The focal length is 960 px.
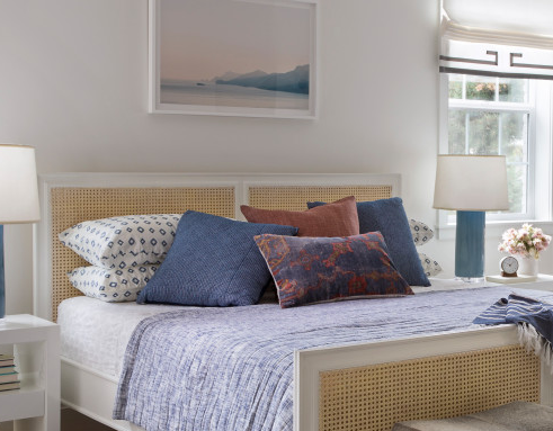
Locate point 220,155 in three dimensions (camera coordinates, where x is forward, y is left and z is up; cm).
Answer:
(446, 26, 27)

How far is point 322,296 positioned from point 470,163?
59.5 inches

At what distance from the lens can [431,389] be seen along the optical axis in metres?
2.64

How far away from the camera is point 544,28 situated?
540 cm

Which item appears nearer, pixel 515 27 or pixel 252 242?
pixel 252 242

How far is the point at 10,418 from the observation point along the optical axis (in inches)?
138

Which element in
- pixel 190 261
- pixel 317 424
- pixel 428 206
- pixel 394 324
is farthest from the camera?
pixel 428 206

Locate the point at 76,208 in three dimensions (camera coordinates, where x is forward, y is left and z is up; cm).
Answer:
(401, 81, 3)

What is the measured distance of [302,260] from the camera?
11.7 feet

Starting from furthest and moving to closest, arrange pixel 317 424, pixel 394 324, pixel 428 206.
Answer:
pixel 428 206 → pixel 394 324 → pixel 317 424

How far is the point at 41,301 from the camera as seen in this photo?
13.0 ft

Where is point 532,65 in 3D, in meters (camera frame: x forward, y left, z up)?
(5.41, -1.47, 0.87)

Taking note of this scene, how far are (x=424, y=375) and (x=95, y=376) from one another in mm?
1395

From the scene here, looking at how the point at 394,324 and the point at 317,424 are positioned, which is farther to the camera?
the point at 394,324

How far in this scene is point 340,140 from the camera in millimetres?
4799

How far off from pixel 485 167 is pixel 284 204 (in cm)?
104

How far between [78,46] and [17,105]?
360mm

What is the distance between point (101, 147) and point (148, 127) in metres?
0.23

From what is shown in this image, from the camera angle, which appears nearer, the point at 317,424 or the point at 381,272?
the point at 317,424

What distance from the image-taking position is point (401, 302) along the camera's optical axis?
3564 mm

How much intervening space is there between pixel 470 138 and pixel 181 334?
110 inches

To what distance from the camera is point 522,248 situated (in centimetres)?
481

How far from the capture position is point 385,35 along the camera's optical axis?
4.93m
